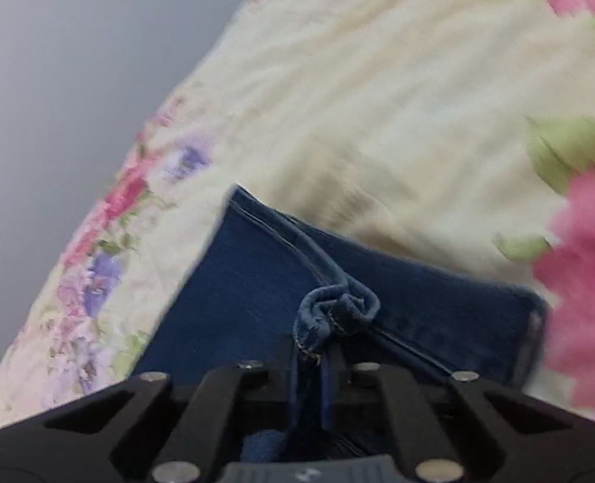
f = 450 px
What depth would a depth sensor at the camera report for point [209, 220]?
=> 367 mm
Is it point [360, 33] or point [383, 175] that's closer to the camera?
=> Point [383, 175]
When you look at this photo, can you tell me which of the two, point [493, 321] or point [375, 183], is positioned farther away from the camera that took it?
=> Point [375, 183]
Report the depth value at point [114, 124].
=> 1662 mm
What depth does the camera see point [330, 214] at?
=> 273 mm
How far are point [375, 183] and point [330, 214] from each other?
=> 37 mm
